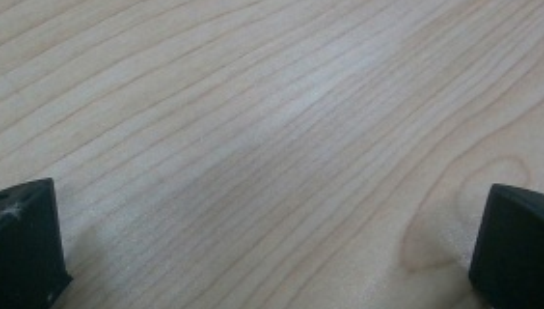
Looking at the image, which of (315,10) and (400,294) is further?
(315,10)

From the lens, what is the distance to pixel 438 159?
14.5 cm

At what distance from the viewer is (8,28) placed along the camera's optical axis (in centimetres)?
14.4

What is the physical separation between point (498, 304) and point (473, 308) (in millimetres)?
31

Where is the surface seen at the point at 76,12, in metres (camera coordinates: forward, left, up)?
(0.151, 0.072, 0.052)

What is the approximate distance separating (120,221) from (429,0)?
145mm

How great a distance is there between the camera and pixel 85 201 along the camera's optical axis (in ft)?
0.399

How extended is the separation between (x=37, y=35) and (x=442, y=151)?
147 millimetres

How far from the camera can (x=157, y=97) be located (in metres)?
0.140

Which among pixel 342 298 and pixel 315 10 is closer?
pixel 342 298

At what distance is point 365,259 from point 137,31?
11.0cm

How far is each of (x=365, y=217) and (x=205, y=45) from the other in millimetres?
81

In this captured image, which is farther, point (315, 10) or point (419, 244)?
point (315, 10)

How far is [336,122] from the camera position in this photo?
0.478 ft

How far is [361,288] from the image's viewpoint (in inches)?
4.83

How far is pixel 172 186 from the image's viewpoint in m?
0.128

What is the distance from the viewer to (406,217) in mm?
135

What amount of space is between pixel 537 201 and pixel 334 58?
0.087m

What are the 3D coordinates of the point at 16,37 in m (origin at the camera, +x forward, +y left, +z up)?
(0.143, 0.091, 0.042)

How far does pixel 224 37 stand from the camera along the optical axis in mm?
154

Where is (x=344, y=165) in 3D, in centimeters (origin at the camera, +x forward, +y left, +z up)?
(13.9, -2.3, -0.4)
